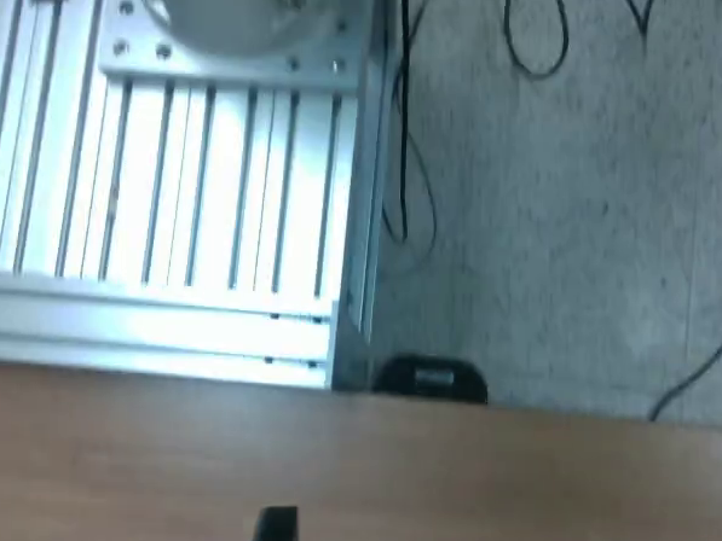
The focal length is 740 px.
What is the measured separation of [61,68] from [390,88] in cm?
75.5

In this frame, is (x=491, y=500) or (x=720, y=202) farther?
(x=720, y=202)

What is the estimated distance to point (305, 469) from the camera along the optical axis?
54.2 centimetres

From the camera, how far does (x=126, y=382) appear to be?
55.6 centimetres

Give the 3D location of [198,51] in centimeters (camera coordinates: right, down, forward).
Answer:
(-11.0, -14.9, 50.4)

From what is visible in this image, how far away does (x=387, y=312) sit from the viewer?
1288 mm

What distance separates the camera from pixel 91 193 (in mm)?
521

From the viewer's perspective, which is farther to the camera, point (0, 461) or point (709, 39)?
point (709, 39)

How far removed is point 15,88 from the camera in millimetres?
538

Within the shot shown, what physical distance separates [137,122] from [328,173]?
5.56 inches

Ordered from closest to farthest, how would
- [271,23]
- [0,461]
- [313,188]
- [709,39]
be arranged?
[271,23] → [313,188] → [0,461] → [709,39]

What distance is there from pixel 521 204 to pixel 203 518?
0.92 m

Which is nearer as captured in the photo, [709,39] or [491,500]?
[491,500]

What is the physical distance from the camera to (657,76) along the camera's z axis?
133.9cm

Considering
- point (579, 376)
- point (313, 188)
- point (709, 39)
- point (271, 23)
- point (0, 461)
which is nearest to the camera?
point (271, 23)

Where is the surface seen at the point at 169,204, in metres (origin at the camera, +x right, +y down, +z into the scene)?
(-0.134, -0.046, 0.518)

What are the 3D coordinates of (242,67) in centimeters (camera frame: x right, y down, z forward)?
(-8.0, -13.9, 50.4)

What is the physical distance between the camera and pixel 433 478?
538 millimetres

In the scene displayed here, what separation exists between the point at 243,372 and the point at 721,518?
0.35m

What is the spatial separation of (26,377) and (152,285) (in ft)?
0.48

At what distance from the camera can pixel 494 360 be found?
1.27 meters

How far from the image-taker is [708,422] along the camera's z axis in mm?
1240

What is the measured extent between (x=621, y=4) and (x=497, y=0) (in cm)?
22.3
